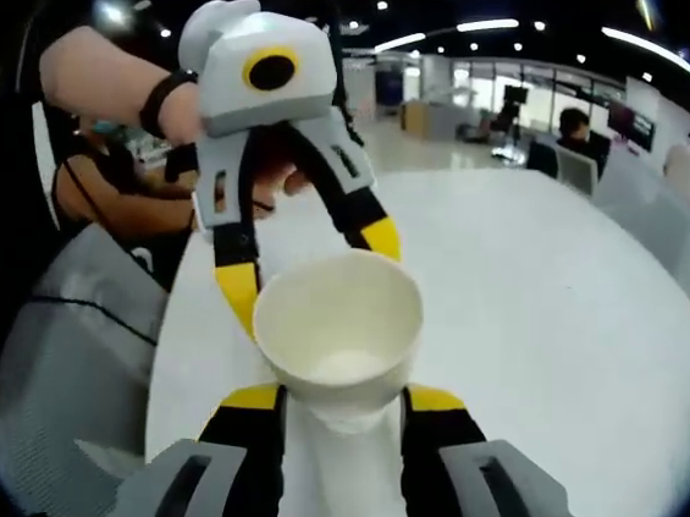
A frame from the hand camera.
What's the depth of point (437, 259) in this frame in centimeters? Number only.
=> 36.6
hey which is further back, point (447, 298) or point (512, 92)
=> point (512, 92)
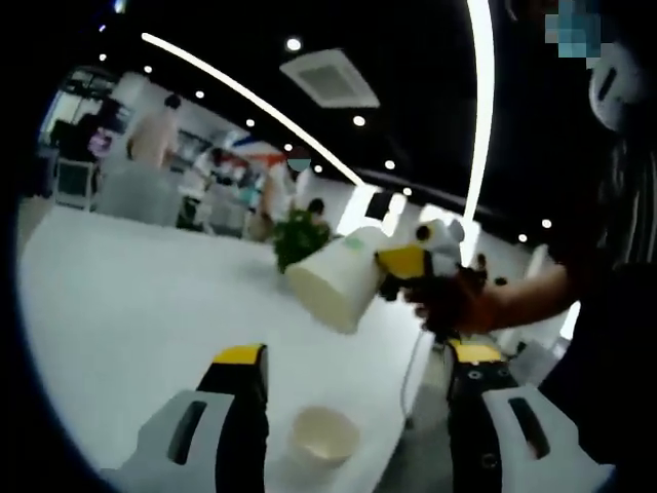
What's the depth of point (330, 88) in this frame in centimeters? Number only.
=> 192.9
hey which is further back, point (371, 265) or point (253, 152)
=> point (253, 152)
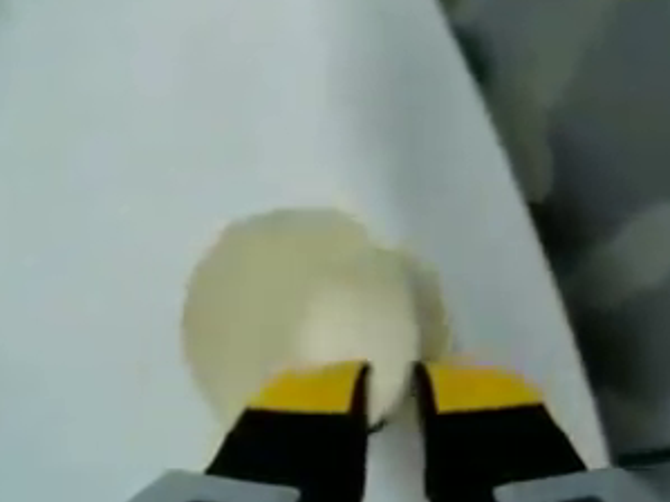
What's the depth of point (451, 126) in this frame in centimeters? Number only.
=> 29.0
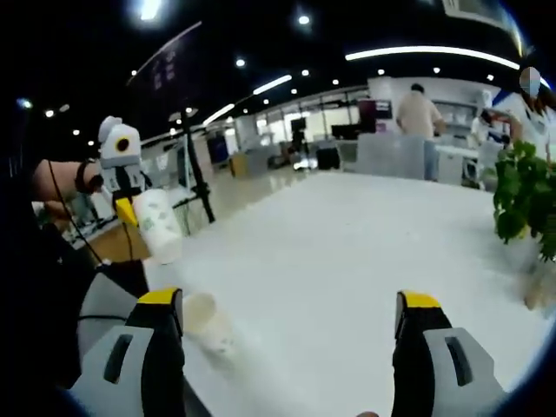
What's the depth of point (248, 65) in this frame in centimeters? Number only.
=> 301.5
